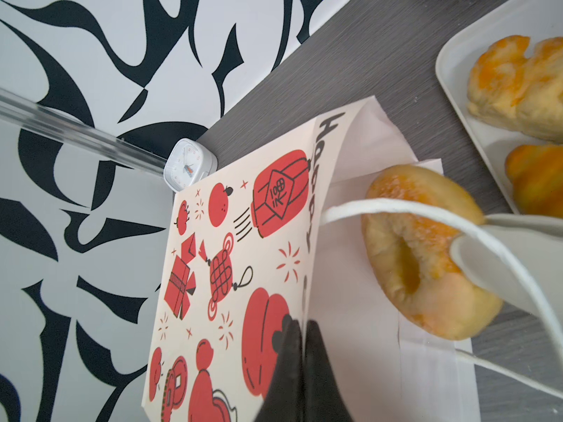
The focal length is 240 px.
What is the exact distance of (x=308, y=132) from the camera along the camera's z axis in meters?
0.125

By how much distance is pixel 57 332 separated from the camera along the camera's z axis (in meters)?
0.375

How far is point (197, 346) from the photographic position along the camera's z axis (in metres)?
0.182

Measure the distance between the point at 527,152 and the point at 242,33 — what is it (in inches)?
16.59

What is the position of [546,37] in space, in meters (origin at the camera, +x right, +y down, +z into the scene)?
(0.239, -0.146, 0.187)

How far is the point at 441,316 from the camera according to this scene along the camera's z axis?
0.409 feet

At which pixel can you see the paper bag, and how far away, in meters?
(239,255), 0.164 meters

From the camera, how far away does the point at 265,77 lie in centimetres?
42.8

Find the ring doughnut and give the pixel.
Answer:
[380,248]

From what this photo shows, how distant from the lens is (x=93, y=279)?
0.430 meters

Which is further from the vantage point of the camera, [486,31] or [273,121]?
[273,121]

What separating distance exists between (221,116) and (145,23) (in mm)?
190

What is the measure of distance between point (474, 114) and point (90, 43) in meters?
0.525

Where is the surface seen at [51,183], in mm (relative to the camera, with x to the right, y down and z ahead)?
(-393, -45, 438)

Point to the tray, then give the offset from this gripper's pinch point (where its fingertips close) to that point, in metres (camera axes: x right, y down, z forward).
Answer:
[480,139], offset (0.177, -0.109, 0.105)

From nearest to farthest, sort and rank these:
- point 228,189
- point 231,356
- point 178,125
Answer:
1. point 231,356
2. point 228,189
3. point 178,125

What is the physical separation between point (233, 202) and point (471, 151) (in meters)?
0.222

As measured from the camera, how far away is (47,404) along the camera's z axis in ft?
1.130

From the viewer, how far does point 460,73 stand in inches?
8.78

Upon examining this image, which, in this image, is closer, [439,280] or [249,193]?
[439,280]

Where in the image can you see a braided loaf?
(545, 83)
